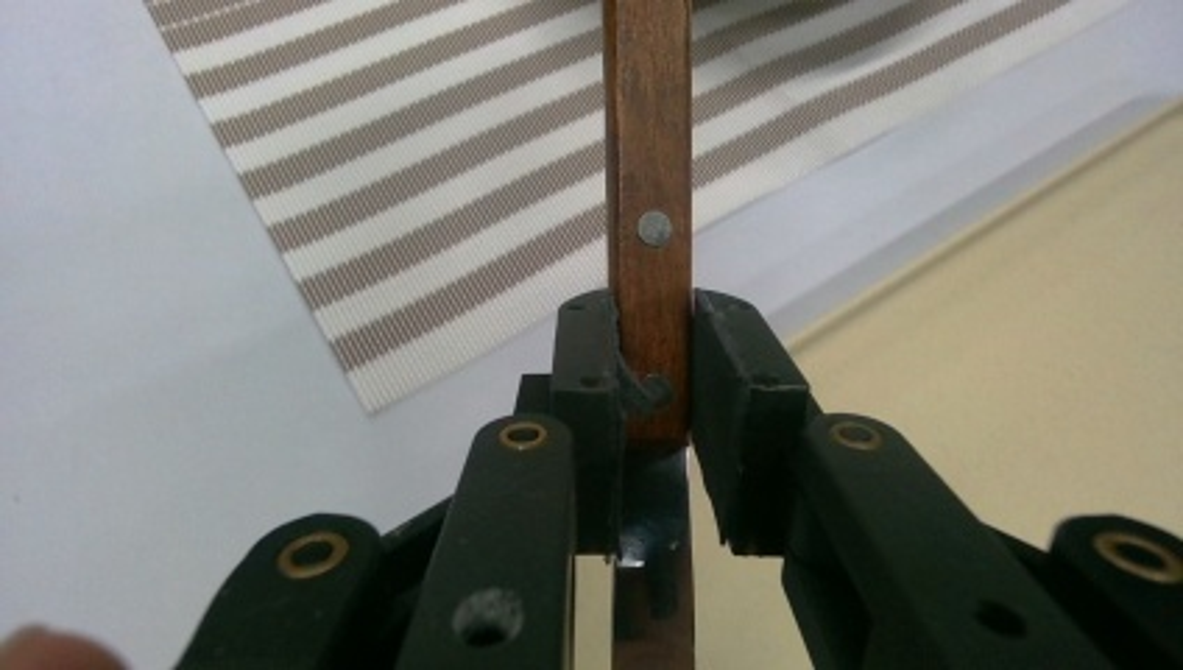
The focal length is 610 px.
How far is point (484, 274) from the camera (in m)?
0.198
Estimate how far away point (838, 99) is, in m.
0.237
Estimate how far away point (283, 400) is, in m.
0.179
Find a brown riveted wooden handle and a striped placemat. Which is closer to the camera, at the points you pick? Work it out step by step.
Brown riveted wooden handle: at (654, 143), depth ≈ 9.8 cm
Striped placemat: at (405, 113), depth ≈ 21.4 cm
Depths: 9.8 < 21.4
Answer: brown riveted wooden handle
